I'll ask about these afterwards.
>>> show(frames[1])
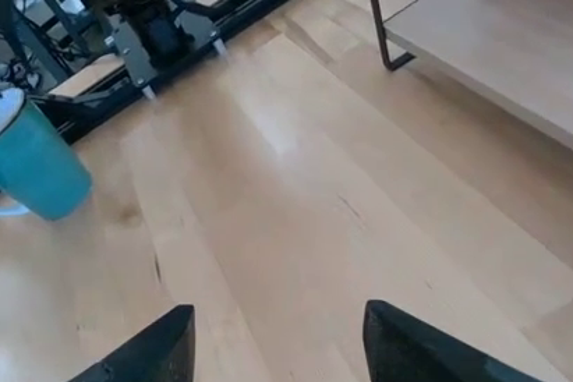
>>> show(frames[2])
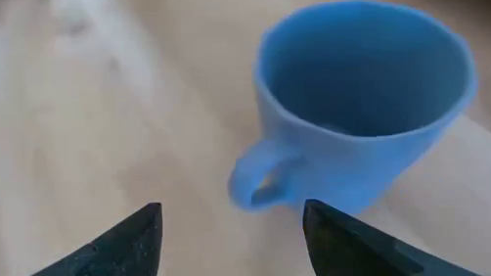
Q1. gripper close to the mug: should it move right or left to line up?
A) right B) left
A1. A) right

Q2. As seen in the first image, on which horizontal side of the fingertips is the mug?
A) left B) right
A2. A) left

